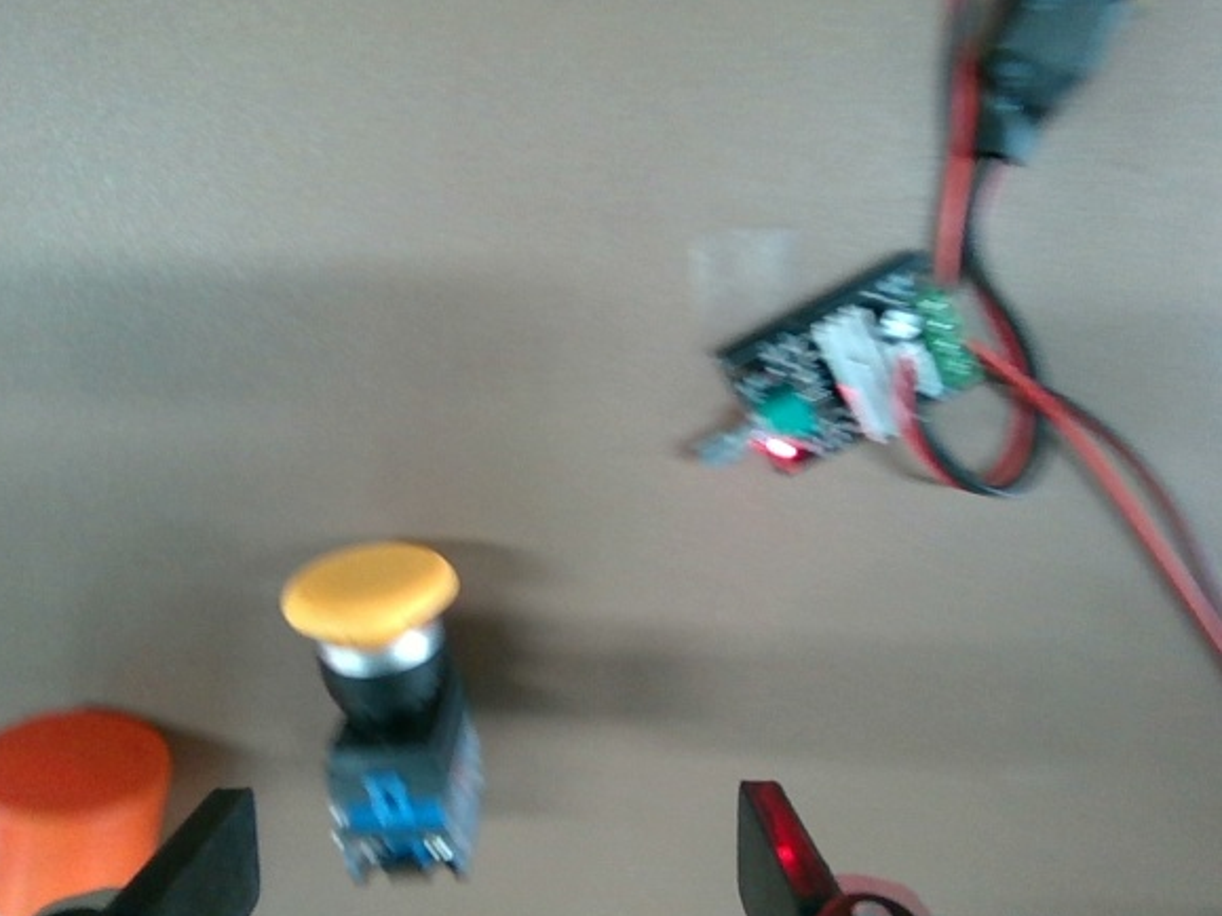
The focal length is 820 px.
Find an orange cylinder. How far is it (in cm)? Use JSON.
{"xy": [62, 803], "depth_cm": 19.8}
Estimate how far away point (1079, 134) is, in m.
0.177
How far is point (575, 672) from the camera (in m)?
0.220
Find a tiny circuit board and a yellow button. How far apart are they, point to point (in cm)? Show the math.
Tiny circuit board: at (811, 378), depth ≈ 18.7 cm
Yellow button: at (357, 596), depth ≈ 18.6 cm
Offset across the image ≈ 11.5 cm
Depth offset = 18.7 - 18.6 = 0.1 cm
Straight-line distance = sqrt(offset across the image^2 + depth offset^2) = sqrt(11.5^2 + 0.1^2) = 11.5 cm
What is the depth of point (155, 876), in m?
0.118
